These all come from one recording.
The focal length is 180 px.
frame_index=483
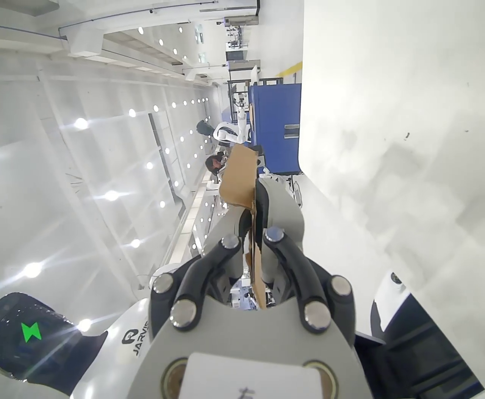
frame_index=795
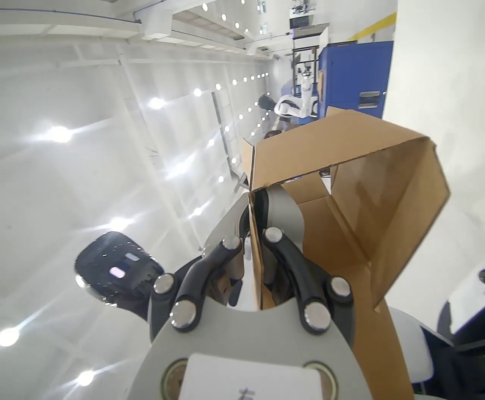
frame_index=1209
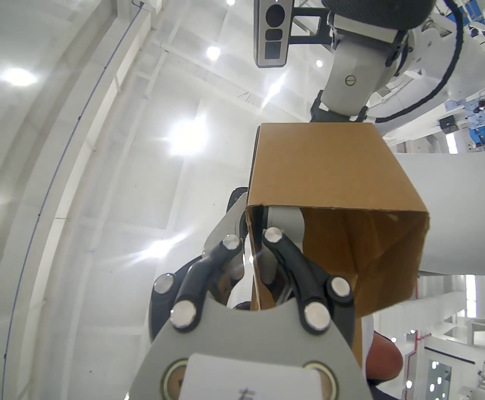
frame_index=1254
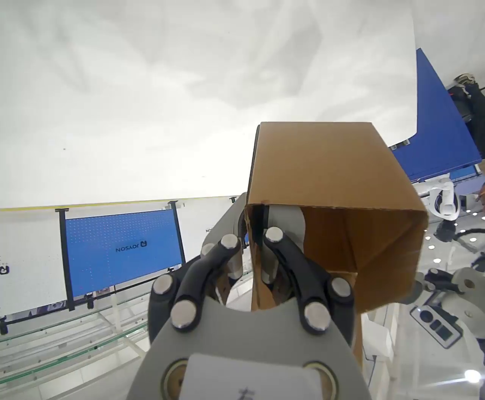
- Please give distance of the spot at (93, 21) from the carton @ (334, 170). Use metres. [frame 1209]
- 4.94 metres
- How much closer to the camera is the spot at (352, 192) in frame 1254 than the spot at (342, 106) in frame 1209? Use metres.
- 0.08 metres
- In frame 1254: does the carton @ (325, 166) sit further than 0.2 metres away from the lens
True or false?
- False
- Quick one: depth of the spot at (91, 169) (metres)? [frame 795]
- 2.87 metres
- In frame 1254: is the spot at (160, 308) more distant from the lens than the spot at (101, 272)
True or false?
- False
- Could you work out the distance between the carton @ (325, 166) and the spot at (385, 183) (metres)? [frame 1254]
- 0.03 metres
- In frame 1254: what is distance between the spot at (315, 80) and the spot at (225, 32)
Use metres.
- 0.12 metres
